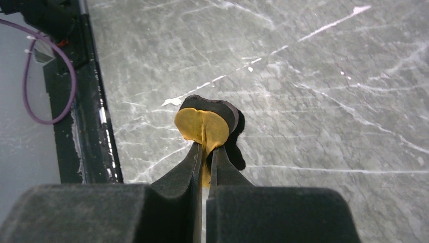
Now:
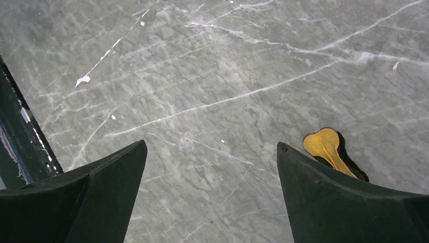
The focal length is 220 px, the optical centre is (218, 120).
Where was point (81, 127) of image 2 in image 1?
[156, 145]
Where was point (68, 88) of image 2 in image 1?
[154, 104]
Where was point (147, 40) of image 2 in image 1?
[251, 85]
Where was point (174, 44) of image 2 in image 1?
[278, 98]
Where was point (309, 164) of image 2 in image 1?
on the gripper
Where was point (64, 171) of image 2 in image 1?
[125, 181]
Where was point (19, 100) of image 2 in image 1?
[101, 100]
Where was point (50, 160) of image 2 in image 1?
[114, 166]
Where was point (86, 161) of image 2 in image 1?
[151, 180]
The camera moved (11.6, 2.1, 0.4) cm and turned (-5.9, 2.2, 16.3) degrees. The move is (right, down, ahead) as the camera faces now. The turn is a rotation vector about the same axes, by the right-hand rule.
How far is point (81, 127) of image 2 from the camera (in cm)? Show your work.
Same point in image 1: (156, 145)
Lens distortion: small
Without the rotation = (156, 145) rotated by (5.9, -2.2, -16.3) degrees = (154, 140)
Shift in x = 154 - 81 = 73 px
Pixels from centre = 154 - 218 = -64 px
Depth = (focal length * move right - pixels from centre * move ahead) / shift = (220 * 11.6 - (-64) * 0.4) / 73 = (2552 - (-25.6)) / 73 = 2577.6 / 73 = 35.3 cm
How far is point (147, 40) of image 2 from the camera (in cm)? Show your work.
Same point in image 1: (251, 85)
Lens distortion: small
Without the rotation = (251, 85) rotated by (5.9, -2.2, -16.3) degrees = (229, 55)
Shift in x = 229 - 147 = 82 px
Pixels from centre = 229 - 218 = 11 px
Depth = (focal length * move right - pixels from centre * move ahead) / shift = (220 * 11.6 - 11 * 0.4) / 82 = (2552 - 4.4) / 82 = 2547.6 / 82 = 31.1 cm
